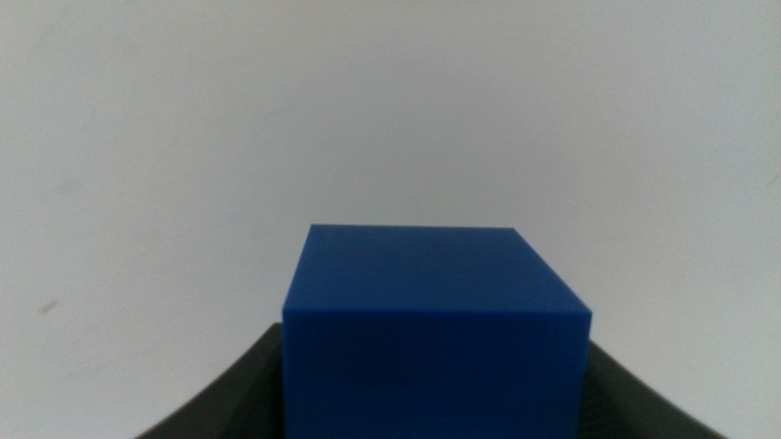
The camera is 26.7 centimetres above the table.
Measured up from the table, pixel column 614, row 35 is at 0.0 centimetres.
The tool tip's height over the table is 15.5 centimetres.
